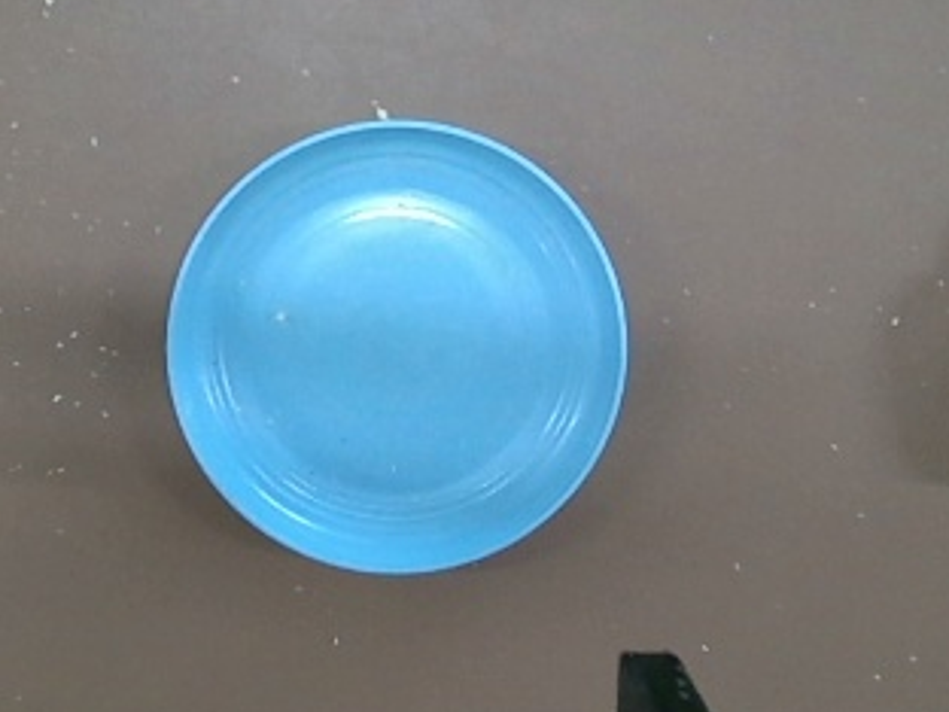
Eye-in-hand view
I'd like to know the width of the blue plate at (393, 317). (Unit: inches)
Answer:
8 inches.
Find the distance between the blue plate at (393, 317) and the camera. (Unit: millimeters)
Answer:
525 millimeters.
